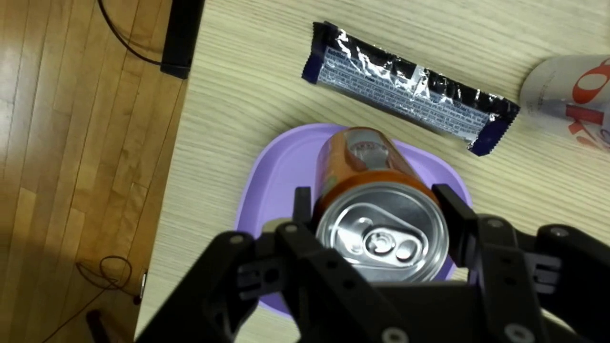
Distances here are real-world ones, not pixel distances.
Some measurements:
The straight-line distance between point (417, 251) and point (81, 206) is 1336 millimetres.
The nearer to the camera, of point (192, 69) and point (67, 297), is point (192, 69).
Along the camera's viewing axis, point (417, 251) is 142 millimetres out.
